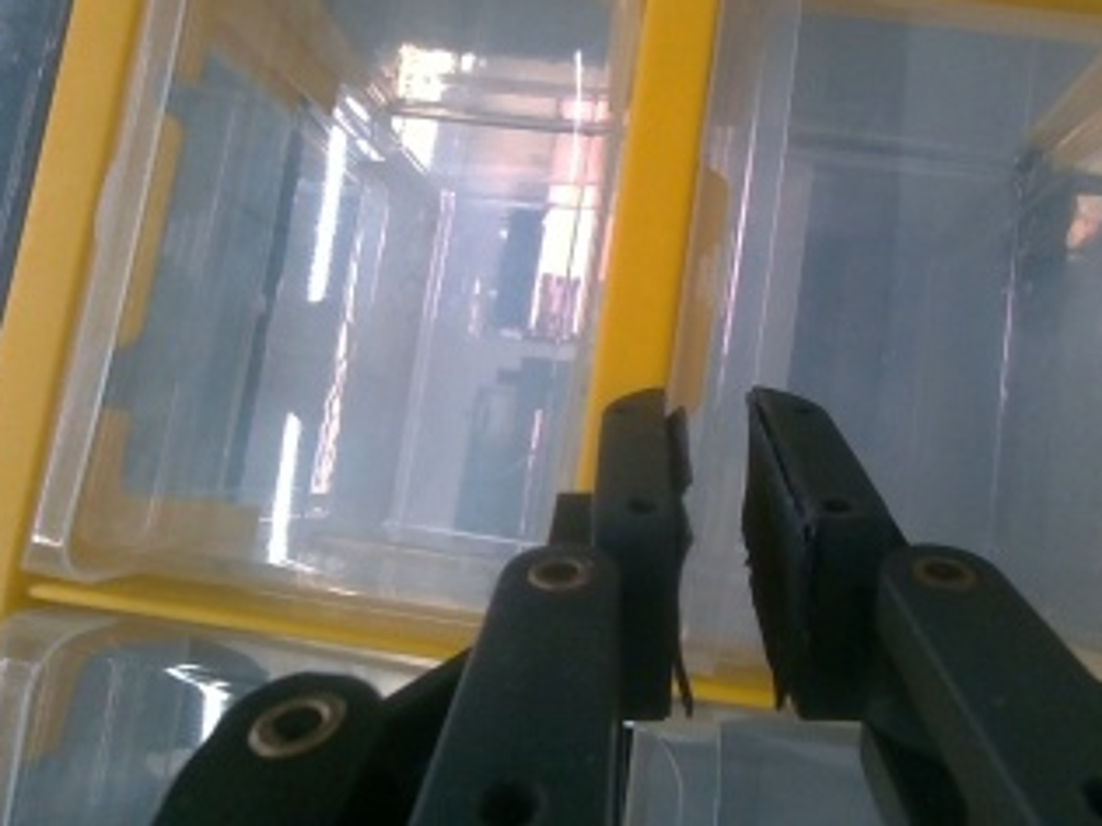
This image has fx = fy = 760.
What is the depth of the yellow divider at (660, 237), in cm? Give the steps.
True size ≈ 1.0 cm
Edge pixels: (612, 231), (688, 241)
Size in pixels = sqrt((688 - 612)^2 + (241 - 231)^2) = 77 px
Depth = focal length * true size / size in pixels = 760 * 1.0 / 77 = 9.9 cm
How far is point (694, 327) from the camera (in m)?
0.100
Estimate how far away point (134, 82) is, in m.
0.119
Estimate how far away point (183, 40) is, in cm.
11.8
